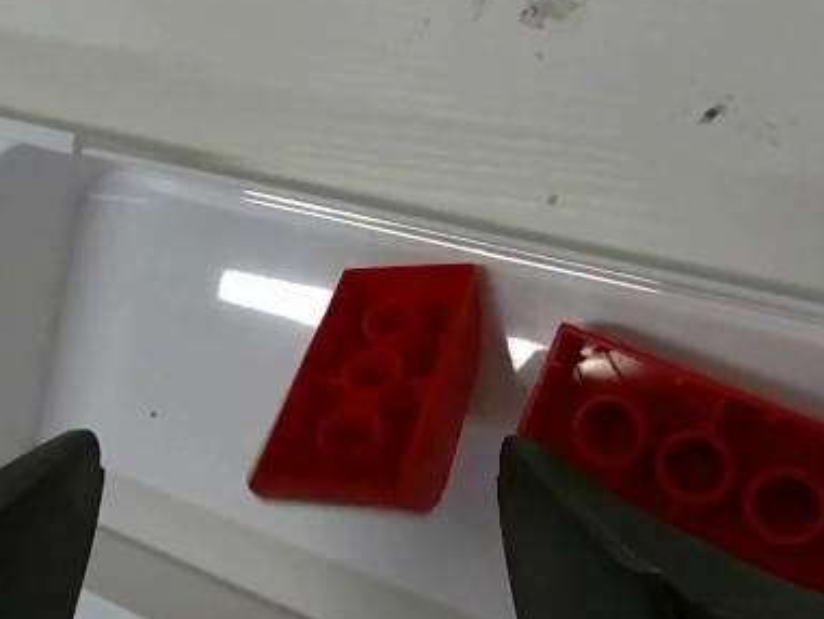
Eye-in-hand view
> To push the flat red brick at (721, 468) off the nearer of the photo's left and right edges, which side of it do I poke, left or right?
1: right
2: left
2
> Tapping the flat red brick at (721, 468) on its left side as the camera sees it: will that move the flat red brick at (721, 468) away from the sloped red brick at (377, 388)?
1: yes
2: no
1
